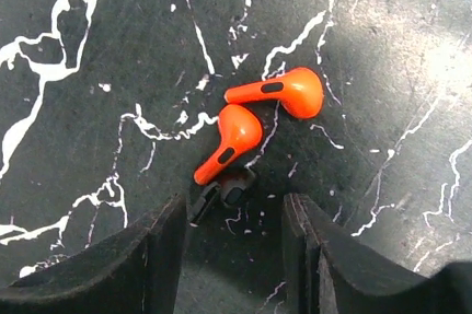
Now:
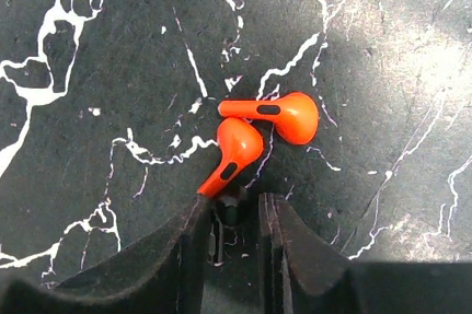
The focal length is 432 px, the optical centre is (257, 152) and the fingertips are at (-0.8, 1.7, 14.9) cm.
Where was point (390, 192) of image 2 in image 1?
[392, 170]
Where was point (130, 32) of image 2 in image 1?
[141, 9]
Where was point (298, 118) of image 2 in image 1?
[303, 93]
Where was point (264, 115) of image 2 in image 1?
[269, 93]
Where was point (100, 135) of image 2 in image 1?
[109, 110]
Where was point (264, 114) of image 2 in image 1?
[269, 92]
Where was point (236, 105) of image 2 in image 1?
[239, 90]
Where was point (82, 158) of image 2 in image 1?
[92, 132]
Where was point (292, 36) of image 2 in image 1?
[299, 15]
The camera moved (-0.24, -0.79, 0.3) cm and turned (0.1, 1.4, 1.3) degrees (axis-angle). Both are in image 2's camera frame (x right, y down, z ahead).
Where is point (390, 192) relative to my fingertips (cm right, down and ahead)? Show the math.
Match in image 1: (392, 170)
Lens distortion: small
Corrected for the turn = (392, 170) rotated by (-0.1, -1.4, -1.3) degrees = (381, 168)
Shift in y = 168 - 192 = -24 px
Pixels from centre = 168 - 152 = 16 px
Depth = (focal length * move down - pixels from centre * move ahead) / shift = (432 * (-0.79) - 16 * 0.3) / (-24) = (-341.28 - 4.8) / (-24) = -346.08 / (-24) = 14.4 cm
Right of the camera = (x - centre x) * depth / focal length = (390 - 257) * 14.4 / 432 = 4.4 cm
Down from the camera = (y - centre y) * depth / focal length = (192 - 152) * 14.4 / 432 = 1.3 cm
From the fingertips = (right, down, depth) - fingertips = (4.4, 1.3, 14.4) - (-0.8, 1.7, 14.9) = (5.2, -0.4, -0.5) cm
Would closing now pinch that exact spot? no
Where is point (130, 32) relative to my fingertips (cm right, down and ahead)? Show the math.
Match in image 1: (141, 9)
Lens distortion: small
Corrected for the turn = (141, 9) rotated by (-0.1, -1.4, -1.3) degrees = (126, 12)
Shift in y = 12 - 32 = -20 px
Pixels from centre = 12 - 152 = -140 px
Depth = (focal length * move down - pixels from centre * move ahead) / shift = (432 * (-0.79) - (-140) * 0.3) / (-20) = (-341.28 - (-42)) / (-20) = -299.28 / (-20) = 15.0 cm
Right of the camera = (x - centre x) * depth / focal length = (130 - 257) * 15.0 / 432 = -4.4 cm
Down from the camera = (y - centre y) * depth / focal length = (32 - 152) * 15.0 / 432 = -4.2 cm
From the fingertips = (right, down, depth) - fingertips = (-4.4, -4.2, 15.0) - (-0.8, 1.7, 14.9) = (-3.6, -5.9, 0.1) cm
Would closing now pinch that exact spot? no
